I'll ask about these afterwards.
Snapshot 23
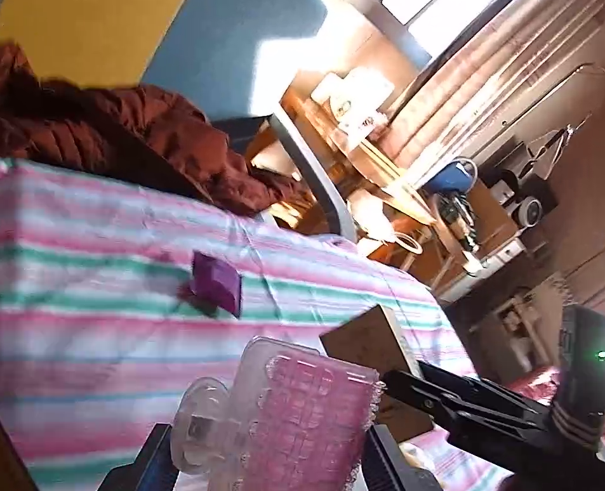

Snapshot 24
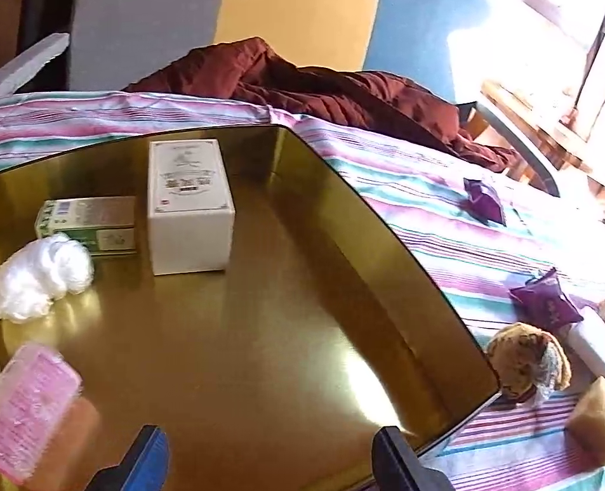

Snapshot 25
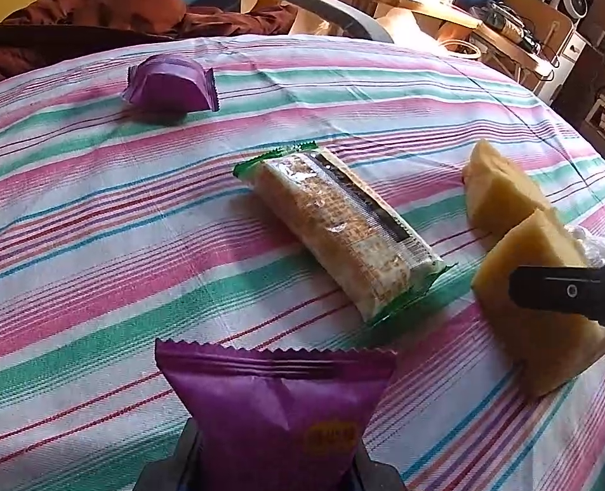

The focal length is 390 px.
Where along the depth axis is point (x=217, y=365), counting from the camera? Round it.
8 centimetres
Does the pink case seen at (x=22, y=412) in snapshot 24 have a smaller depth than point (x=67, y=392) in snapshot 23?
yes
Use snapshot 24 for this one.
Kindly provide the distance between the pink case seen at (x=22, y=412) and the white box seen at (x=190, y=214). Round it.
14 centimetres
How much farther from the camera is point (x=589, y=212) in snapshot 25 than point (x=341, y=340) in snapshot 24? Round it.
8 centimetres
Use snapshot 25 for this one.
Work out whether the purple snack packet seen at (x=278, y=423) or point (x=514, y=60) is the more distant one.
point (x=514, y=60)
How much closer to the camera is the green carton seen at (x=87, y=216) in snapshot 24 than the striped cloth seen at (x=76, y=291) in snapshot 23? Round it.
4 centimetres
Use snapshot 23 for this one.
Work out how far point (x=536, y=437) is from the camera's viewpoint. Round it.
18 centimetres
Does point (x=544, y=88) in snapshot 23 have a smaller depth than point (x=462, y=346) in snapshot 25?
no
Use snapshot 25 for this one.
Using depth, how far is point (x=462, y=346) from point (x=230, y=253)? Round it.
11 centimetres
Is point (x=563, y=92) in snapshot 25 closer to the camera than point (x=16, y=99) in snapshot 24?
no
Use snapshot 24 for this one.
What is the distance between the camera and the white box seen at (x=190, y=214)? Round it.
22 centimetres
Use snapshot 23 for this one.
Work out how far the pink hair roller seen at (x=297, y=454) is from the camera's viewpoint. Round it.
10 centimetres
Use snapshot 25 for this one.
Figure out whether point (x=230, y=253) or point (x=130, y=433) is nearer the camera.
point (x=130, y=433)
